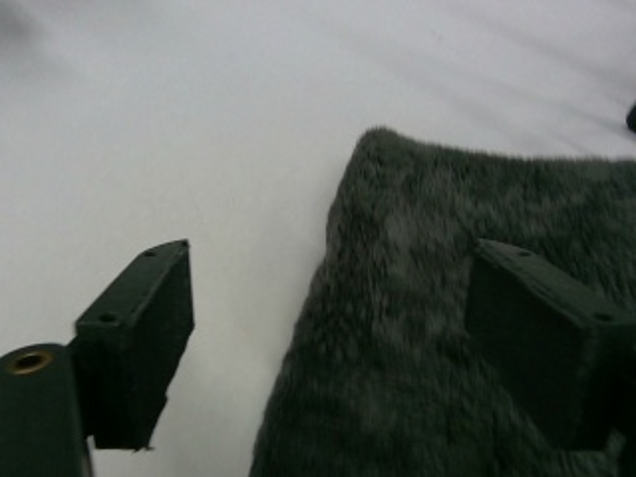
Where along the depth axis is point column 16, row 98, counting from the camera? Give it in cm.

Approximately 22.8 cm

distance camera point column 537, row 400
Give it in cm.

Approximately 7.7 cm

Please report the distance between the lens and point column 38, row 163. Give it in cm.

Approximately 20.1 cm

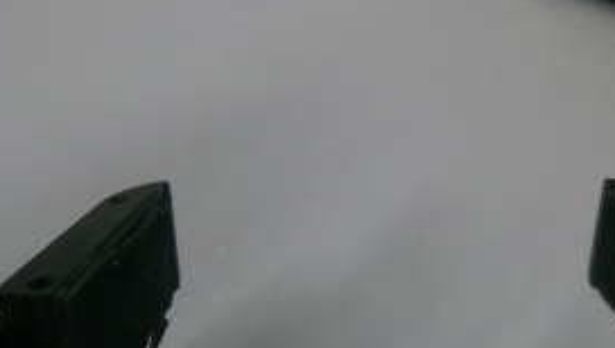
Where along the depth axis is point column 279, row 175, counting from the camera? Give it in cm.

Approximately 16.6 cm

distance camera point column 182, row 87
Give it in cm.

Approximately 18.8 cm

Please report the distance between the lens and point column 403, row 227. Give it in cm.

Approximately 15.6 cm

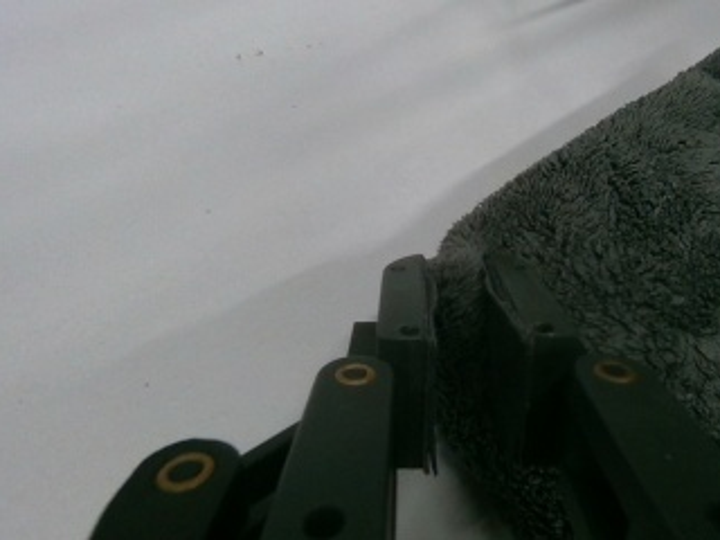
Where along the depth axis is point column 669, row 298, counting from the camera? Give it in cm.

Approximately 8.9 cm

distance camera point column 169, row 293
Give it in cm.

Approximately 11.7 cm

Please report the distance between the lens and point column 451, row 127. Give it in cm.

Approximately 14.2 cm

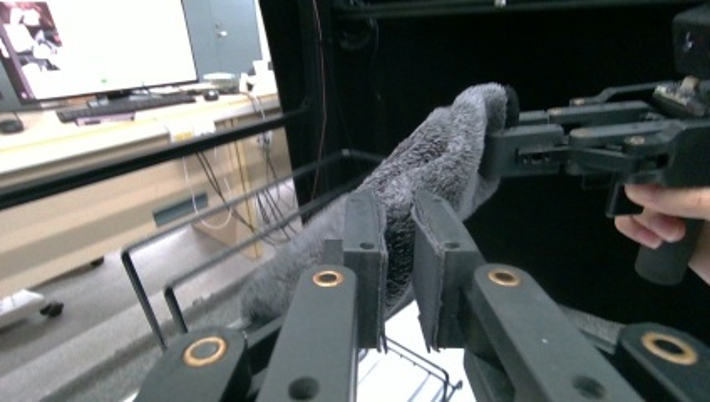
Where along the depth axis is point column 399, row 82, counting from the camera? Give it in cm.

Approximately 127.3 cm

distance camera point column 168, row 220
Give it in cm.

Approximately 136.6 cm

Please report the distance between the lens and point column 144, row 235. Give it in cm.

Approximately 131.5 cm

